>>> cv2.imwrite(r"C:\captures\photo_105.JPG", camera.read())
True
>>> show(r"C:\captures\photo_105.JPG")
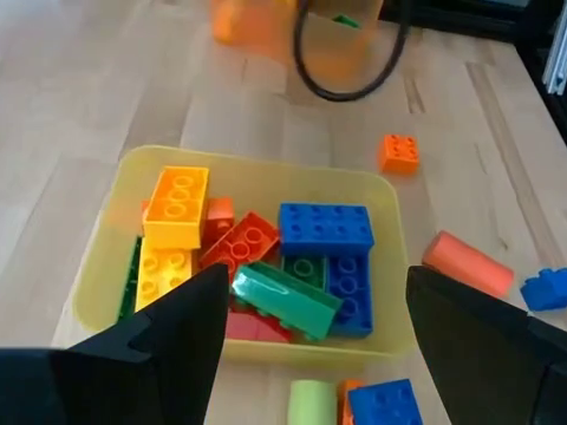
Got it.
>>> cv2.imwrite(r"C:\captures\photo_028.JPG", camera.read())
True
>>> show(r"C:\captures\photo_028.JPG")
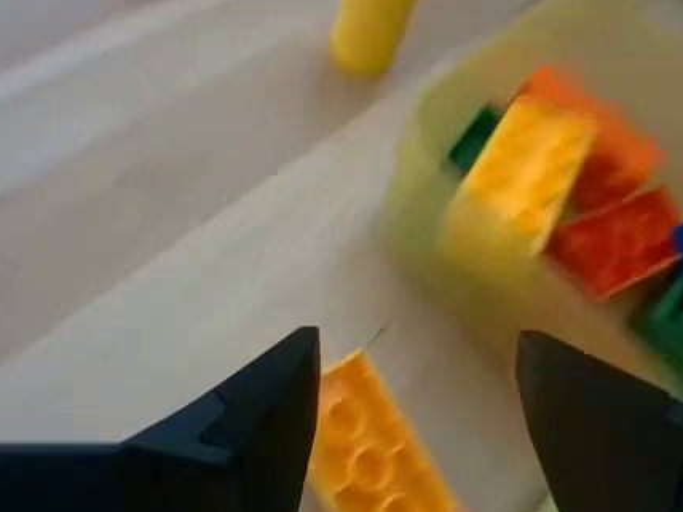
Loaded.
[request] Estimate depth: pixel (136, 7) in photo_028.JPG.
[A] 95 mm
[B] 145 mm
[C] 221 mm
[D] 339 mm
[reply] [C] 221 mm
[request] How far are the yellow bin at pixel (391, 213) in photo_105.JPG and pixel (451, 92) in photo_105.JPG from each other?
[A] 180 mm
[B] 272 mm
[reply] [B] 272 mm
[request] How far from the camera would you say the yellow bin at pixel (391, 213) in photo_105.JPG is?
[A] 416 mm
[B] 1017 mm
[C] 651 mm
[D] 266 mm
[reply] [D] 266 mm
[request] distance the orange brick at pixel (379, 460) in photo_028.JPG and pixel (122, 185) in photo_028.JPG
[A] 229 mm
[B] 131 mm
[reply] [B] 131 mm
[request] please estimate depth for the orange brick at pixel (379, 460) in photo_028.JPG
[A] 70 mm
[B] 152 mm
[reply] [B] 152 mm
